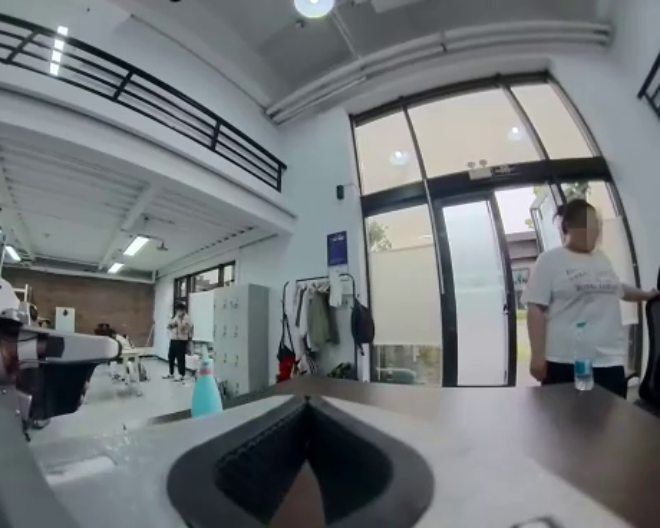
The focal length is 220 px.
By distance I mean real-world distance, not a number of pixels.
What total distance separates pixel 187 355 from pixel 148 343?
80.84 inches

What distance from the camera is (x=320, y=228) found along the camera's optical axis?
3076mm

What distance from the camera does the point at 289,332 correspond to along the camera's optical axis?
2774 mm

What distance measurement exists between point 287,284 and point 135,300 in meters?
5.075

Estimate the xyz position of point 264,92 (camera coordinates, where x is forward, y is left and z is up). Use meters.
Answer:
(3.293, 1.089, 3.093)

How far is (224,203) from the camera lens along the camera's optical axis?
7.449 feet

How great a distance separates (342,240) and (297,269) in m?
0.780

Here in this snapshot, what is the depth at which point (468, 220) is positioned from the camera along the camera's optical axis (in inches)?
97.61

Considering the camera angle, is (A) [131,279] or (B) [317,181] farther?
(A) [131,279]

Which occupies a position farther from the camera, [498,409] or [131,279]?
[131,279]

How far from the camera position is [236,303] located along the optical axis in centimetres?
301.5

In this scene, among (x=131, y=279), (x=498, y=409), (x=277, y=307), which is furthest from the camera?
(x=131, y=279)

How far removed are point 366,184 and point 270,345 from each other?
9.382 feet

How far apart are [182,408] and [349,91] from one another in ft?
18.915

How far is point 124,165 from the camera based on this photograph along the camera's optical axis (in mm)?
1343

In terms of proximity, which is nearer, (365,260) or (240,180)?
(240,180)

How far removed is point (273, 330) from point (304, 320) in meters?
1.053

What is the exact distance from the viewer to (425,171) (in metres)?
2.796

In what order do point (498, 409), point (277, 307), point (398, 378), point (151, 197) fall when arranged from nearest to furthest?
point (498, 409) → point (151, 197) → point (398, 378) → point (277, 307)

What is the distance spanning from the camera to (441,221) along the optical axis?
2.613 m

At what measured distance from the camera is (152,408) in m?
2.118

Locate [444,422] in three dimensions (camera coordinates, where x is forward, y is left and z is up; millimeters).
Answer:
(442, -303, -396)

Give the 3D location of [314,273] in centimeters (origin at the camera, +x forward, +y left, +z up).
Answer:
(297.3, 20.5, -12.7)
